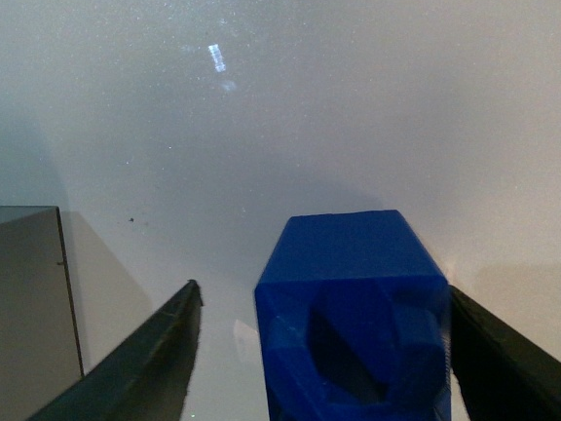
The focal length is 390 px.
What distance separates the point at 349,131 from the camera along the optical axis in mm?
149

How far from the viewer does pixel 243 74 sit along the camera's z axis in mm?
150

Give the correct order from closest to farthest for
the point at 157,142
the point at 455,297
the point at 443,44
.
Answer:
the point at 455,297 → the point at 443,44 → the point at 157,142

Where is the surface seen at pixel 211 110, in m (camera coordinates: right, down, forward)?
(-0.027, -0.040, 0.155)

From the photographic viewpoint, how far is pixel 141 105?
0.159m

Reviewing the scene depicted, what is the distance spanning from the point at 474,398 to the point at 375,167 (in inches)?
3.49

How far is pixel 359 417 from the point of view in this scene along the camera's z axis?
2.99 inches

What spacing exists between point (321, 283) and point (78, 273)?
13.7 centimetres

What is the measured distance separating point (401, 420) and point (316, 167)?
98 millimetres

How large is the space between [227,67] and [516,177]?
4.66 inches

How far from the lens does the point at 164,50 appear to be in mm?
153

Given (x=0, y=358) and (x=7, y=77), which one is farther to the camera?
(x=7, y=77)

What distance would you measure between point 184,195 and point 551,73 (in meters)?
0.146

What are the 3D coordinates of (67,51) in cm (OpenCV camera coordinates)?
(-8.7, -6.5, 15.8)

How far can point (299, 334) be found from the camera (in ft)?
0.265

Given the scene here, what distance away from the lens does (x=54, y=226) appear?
0.165 m

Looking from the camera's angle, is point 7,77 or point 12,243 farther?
point 7,77

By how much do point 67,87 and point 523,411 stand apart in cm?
18.4

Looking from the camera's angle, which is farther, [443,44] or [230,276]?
[230,276]

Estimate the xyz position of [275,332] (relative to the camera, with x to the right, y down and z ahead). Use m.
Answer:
(-0.001, 0.026, 0.082)

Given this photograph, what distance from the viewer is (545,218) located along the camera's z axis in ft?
0.477

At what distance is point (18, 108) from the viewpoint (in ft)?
0.545

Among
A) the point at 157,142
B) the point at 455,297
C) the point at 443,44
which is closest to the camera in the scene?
the point at 455,297
